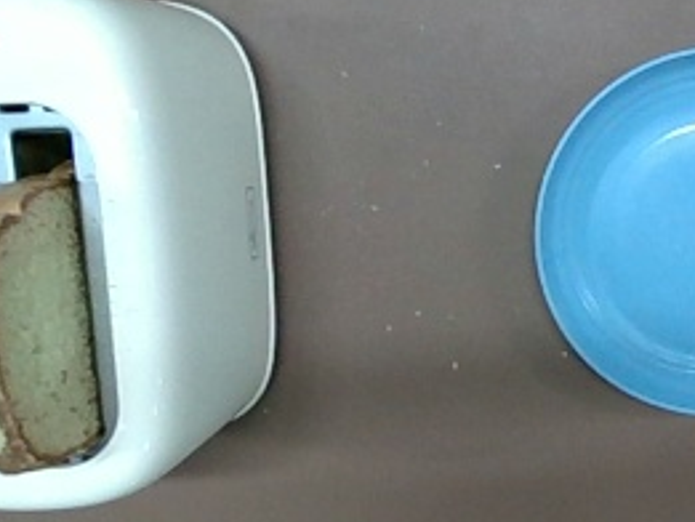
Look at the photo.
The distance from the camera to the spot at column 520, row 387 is 0.579 m.
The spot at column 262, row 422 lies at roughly 0.612 m from the camera.
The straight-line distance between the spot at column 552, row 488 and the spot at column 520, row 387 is 0.063 m.
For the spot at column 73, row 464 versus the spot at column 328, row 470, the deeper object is the spot at column 328, row 470.
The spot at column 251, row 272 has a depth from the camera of 0.548 m.
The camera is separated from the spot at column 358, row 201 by 0.584 m.
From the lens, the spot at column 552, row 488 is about 0.583 m away.
